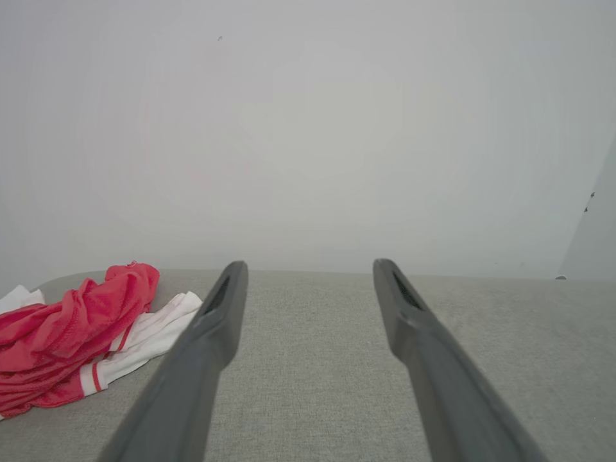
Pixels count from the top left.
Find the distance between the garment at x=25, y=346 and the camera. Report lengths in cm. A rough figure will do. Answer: 23 cm
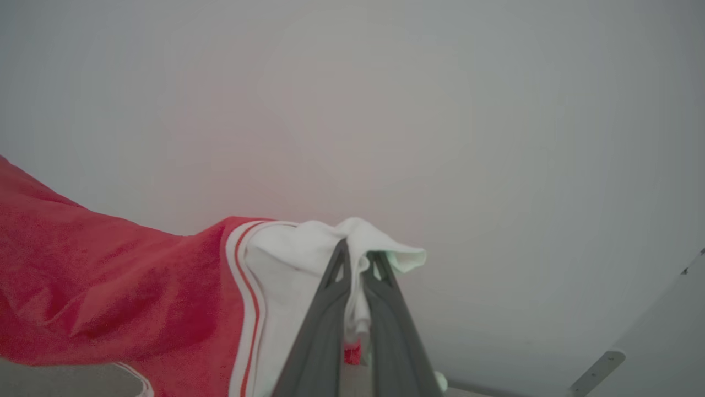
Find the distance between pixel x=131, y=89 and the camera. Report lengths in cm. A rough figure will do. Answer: 30 cm
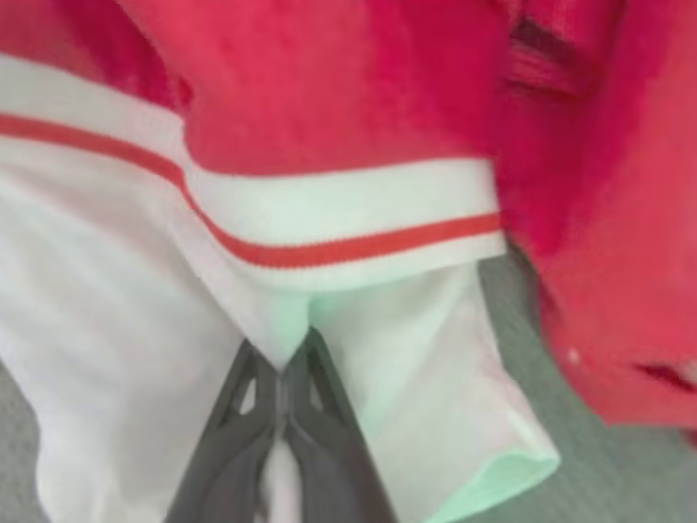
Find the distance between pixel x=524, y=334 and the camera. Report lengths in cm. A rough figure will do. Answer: 14 cm
